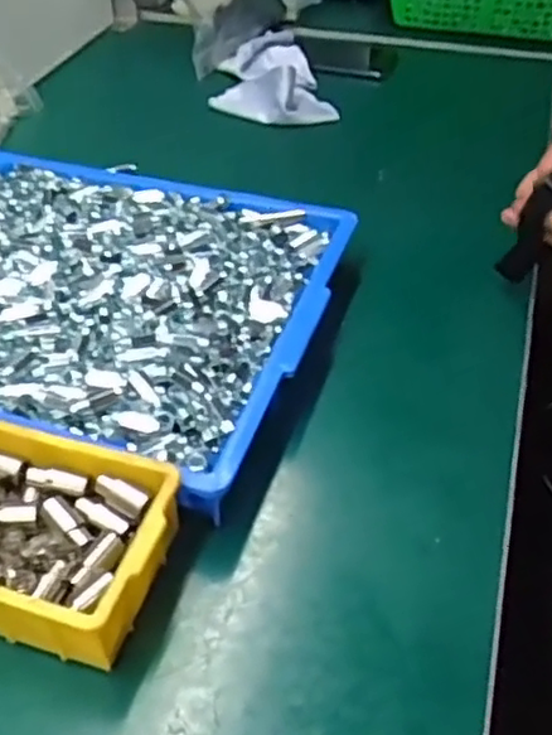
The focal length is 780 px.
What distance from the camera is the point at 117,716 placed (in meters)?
0.37

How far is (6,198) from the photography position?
1.986 feet

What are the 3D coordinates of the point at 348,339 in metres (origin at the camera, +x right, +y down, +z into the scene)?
(0.062, -0.024, 0.674)

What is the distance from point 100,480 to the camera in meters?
0.42

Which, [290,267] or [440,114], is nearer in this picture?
[290,267]

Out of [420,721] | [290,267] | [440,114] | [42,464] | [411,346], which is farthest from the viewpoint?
[440,114]

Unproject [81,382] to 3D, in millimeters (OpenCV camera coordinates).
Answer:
(-119, 9, 475)

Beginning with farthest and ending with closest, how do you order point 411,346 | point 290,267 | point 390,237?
point 390,237 → point 411,346 → point 290,267

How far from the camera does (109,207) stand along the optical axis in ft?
2.00

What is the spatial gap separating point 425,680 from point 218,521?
0.14m

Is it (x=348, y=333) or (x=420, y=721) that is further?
(x=348, y=333)

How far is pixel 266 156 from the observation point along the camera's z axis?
34.36 inches

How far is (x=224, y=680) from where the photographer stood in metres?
0.39

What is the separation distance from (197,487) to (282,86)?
1.729 feet

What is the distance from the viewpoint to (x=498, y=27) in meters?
0.98

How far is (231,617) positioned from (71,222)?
325 mm

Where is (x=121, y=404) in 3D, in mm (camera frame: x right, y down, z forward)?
(-93, 22, 470)

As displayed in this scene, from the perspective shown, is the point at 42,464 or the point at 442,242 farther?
the point at 442,242

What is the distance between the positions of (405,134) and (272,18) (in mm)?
297

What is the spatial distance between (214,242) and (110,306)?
10.5 cm

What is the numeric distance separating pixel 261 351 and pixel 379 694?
0.738 ft

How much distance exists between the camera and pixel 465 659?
38.9cm

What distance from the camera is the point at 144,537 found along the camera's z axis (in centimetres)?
38.1
